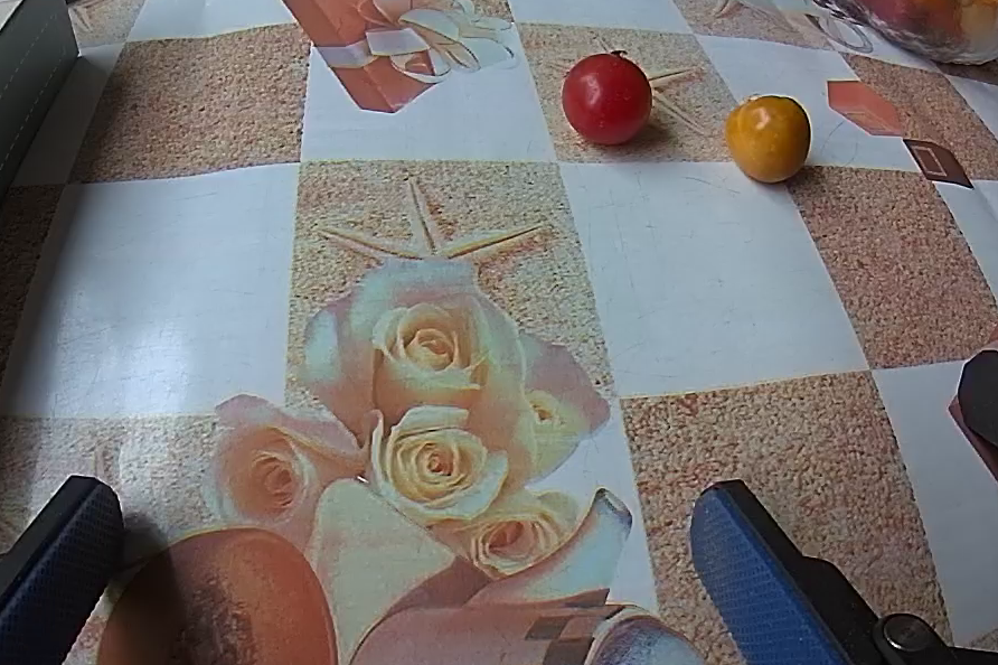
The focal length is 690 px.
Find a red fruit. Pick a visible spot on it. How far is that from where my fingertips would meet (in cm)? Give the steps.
Where the fingertips would meet: at (405, 467), depth ≈ 13.1 cm
Red fruit: at (608, 100), depth ≈ 15.8 cm
Ahead = object depth − fingertip depth = 15.8 − 13.1 = 2.7 cm
Right of the fingertips ≈ 4.9 cm
Down from the fingertips ≈ -8.0 cm
Straight-line distance = √(ahead² + right² + down²) = √(2.7² + 4.9² + (-8.0)²) = 9.8 cm
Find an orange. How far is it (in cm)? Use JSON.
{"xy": [769, 130], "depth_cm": 15.1}
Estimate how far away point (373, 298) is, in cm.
14.0
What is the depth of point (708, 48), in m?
0.20
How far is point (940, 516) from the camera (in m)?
0.11
